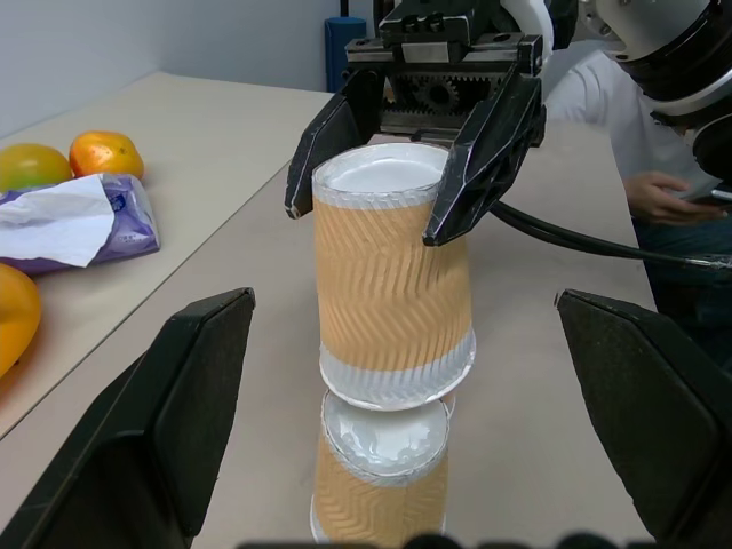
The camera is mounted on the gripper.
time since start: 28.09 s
Which object, point (454, 359) or the top cup at (391, 280), has more distance to the camera?
Answer: point (454, 359)
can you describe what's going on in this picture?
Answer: a black robot gripper is holding a tan, ridged paper cup with white ends just above another one like it on a pale table. off to the left there's some yellow and orange fruit and a purple packet, and a person sits in the background on the right. the dark jaws of the gripper with the camera show at both sides of the view.
Estimate how far from the lens point (344, 484) is. Answer in inches. No need to be exact.
Answer: 7
What depth would a depth sensor at the camera report for point (351, 217) in inches? No need to be exact.
Answer: 5
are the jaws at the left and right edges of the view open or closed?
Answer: wide open
delta depth point (100, 140) vs point (302, 181) in inches? No need to be exact.
Answer: 12
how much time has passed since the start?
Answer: 28.09 seconds have passed since the start.
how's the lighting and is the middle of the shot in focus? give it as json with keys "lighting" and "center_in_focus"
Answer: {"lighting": "bright and even", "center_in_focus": true}
